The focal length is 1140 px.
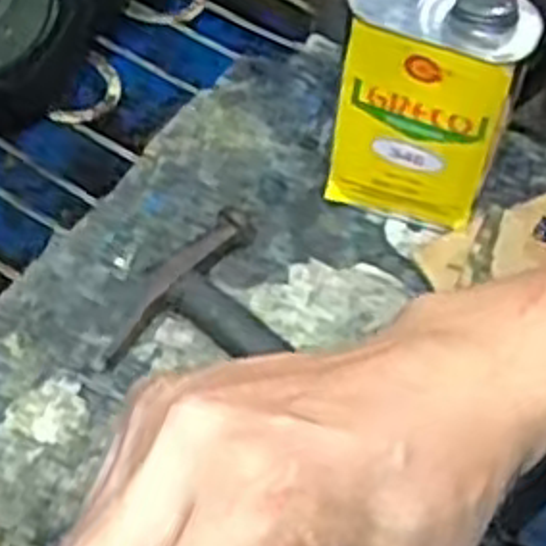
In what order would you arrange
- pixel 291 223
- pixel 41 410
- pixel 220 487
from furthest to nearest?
pixel 291 223 > pixel 41 410 > pixel 220 487

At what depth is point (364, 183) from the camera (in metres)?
0.782

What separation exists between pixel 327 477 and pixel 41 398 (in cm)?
48.5

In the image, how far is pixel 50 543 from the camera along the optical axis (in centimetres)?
68.8

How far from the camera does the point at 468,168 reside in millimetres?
738

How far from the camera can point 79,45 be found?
2.717ft

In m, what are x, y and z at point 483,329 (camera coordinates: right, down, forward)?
(0.061, 0.016, 0.336)

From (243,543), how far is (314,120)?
609 mm

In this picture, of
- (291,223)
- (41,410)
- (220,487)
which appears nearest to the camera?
(220,487)

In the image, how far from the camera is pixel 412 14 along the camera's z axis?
66.4 centimetres

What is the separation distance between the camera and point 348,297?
0.771 meters

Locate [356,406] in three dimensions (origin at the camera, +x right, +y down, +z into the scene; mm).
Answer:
(21, 33, 296)

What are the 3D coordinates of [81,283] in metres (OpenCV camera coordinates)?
(-0.130, 0.007, 0.781)

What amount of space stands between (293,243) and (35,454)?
22.2cm

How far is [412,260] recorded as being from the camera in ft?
2.591

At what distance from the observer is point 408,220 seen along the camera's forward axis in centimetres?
79.7

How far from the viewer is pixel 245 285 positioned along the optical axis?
773 mm

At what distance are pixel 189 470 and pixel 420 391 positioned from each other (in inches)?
2.66

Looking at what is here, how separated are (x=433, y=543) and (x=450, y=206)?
51.1 centimetres

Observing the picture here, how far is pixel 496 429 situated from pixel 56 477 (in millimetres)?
439

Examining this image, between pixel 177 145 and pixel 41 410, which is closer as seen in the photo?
pixel 41 410

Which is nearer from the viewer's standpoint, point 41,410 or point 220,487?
point 220,487

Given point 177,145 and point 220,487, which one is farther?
point 177,145
